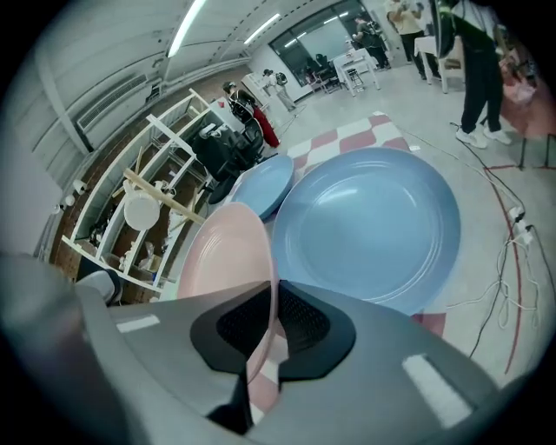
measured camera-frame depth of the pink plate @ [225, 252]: 0.16 metres.
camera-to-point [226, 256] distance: 0.16 metres.
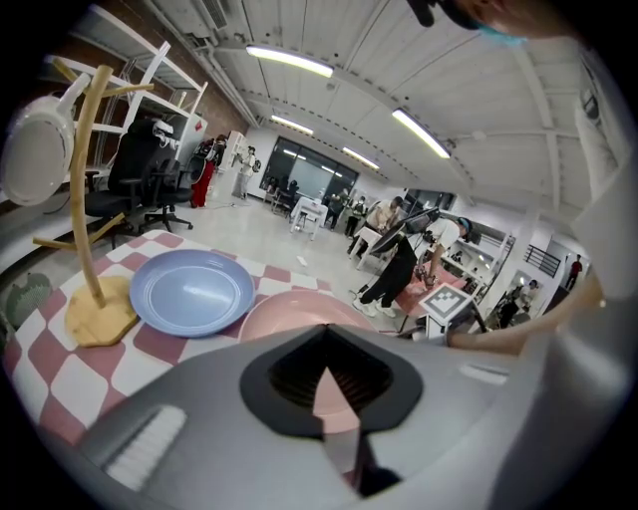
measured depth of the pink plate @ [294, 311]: 0.28 metres.
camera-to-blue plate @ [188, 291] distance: 0.25 metres.
